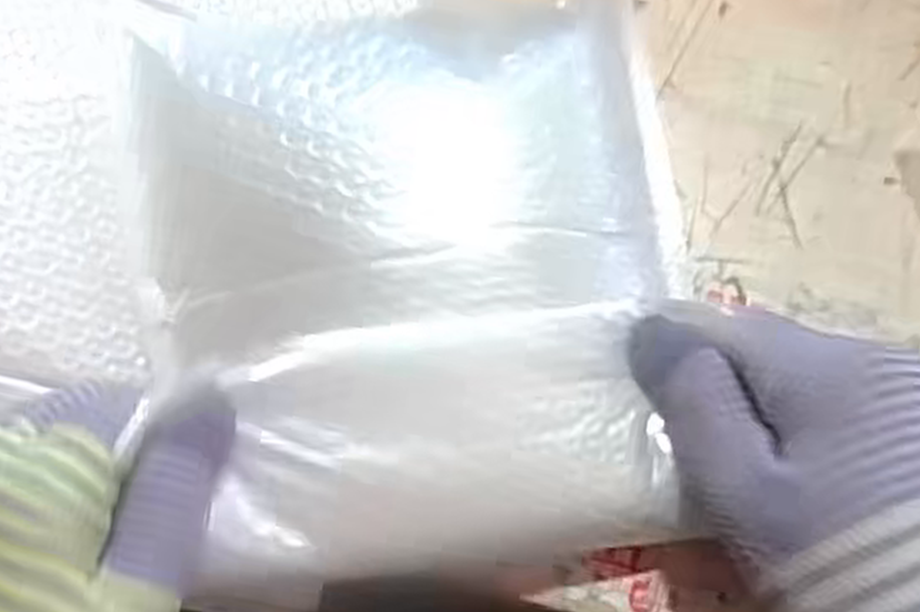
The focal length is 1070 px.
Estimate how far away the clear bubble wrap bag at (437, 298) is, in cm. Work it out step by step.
Edges: (408, 13), (404, 576)
Real span ≈ 17.3 cm
Span in the image = sqrt((408 - 404)^2 + (576 - 13)^2) = 563 px
Depth = focal length * real span / span in the image = 1070 * 17.3 / 563 = 32.9 cm
